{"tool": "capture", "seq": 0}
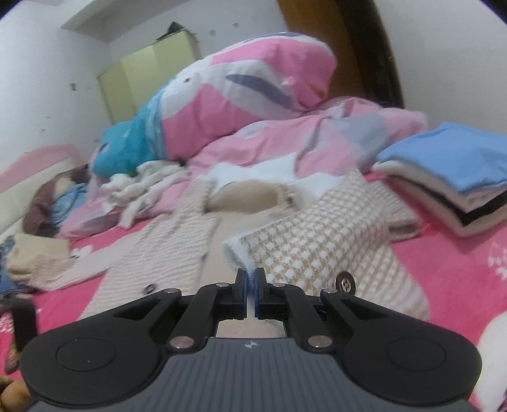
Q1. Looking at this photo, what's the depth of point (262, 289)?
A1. Seen from the camera, point (262, 289) lies at a depth of 9.8 cm.

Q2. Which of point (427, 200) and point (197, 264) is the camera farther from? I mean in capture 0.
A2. Looking at point (427, 200) and point (197, 264), the one further back is point (197, 264).

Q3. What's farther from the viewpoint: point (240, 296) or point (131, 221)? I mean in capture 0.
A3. Of point (240, 296) and point (131, 221), the one farther from the camera is point (131, 221).

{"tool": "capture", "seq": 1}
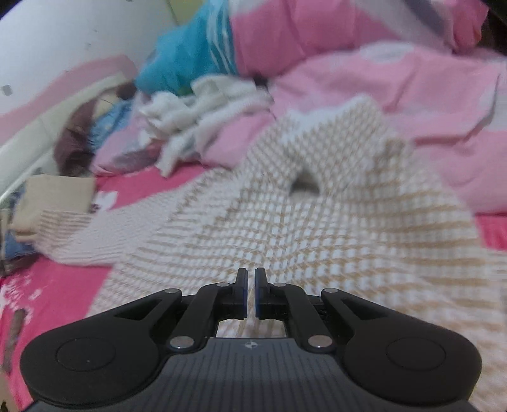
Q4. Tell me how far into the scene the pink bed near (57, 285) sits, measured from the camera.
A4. Looking through the camera, the pink bed near (57, 285) is about 32.9 cm away.

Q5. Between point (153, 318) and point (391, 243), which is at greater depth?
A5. Of point (153, 318) and point (391, 243), the more distant from the viewpoint is point (391, 243).

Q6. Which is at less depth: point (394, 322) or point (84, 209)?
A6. Comparing how far point (394, 322) and point (84, 209) are from the camera, the nearer is point (394, 322).

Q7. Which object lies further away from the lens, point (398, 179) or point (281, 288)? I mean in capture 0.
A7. Comparing point (398, 179) with point (281, 288), the object at greater depth is point (398, 179).

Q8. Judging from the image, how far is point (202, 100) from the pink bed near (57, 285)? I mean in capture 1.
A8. A string stretched from point (202, 100) to the pink bed near (57, 285) would measure 49.3 cm.

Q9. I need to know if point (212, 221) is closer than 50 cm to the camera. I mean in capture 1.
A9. yes

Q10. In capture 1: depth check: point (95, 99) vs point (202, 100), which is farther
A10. Looking at point (95, 99) and point (202, 100), the one further back is point (95, 99).

